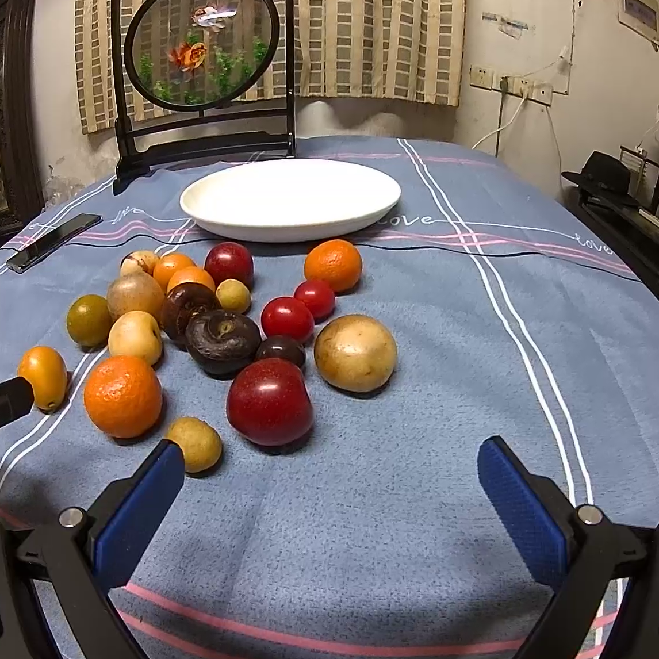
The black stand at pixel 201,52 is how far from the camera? It's 44.9 centimeters away.
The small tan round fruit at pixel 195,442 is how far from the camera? It's 14.9 centimeters away.
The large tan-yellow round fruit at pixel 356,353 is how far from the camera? It's 18.4 centimeters away.
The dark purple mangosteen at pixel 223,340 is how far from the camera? It's 19.9 centimeters away.
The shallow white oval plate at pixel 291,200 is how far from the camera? It's 41.8 centimeters away.
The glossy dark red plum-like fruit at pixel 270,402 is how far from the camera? It's 15.0 centimeters away.
